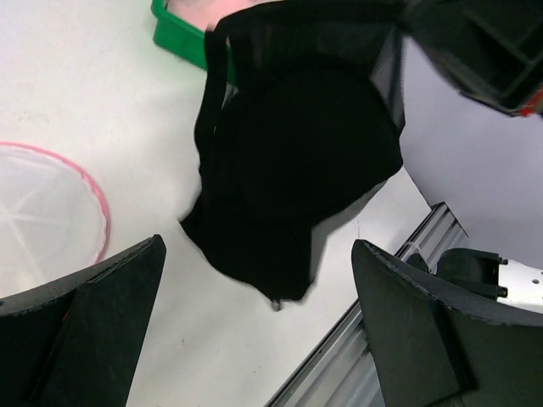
1. what is distance between point (241, 107) and point (37, 320)
In mm, please. Number only.
176
2. the depth at point (84, 50) (mm)? Number only.
392
3. i need the depth for point (37, 320)
In mm, please. Number only.
70
4. Tell me the distance from the camera to point (534, 301). In mm, please. Number only.
368
5. Of point (241, 107) and point (176, 94), which one is farther from the camera?
point (176, 94)
6. Does point (164, 143) fall at a range of less than 660 millimetres from the camera?
yes
